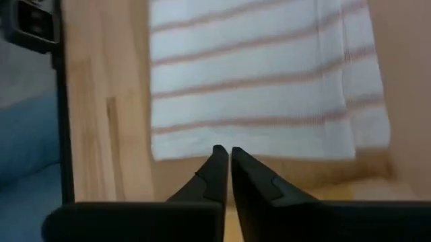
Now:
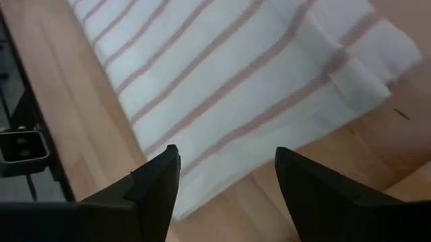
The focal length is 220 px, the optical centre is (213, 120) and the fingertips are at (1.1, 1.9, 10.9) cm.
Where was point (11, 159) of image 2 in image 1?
[21, 27]
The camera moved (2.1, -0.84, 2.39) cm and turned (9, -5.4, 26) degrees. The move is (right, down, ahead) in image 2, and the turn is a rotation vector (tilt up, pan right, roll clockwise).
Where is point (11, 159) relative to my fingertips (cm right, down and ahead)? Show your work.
Match in image 1: (21, 27)
Lens distortion: small
With the camera's turn undone = (21, 27) rotated by (-9, 5.4, -26) degrees = (46, 148)
Shift in x = 46 - 11 = 35 px
Pixels from centre = 46 - 213 = -167 px
Depth = (focal length · move right - pixels from centre · move ahead) / shift = (220 · 2.1 - (-167) · 2.39) / 35 = (462 - (-399.13)) / 35 = 861.13 / 35 = 24.6 cm
Right of the camera ≈ -23.0 cm
Down from the camera ≈ 4.4 cm
Offset = (right, down, depth) - fingertips = (-23.0, 4.4, 24.6) - (1.1, 1.9, 10.9) = (-24.1, 2.5, 13.7) cm
Between the fingers? no
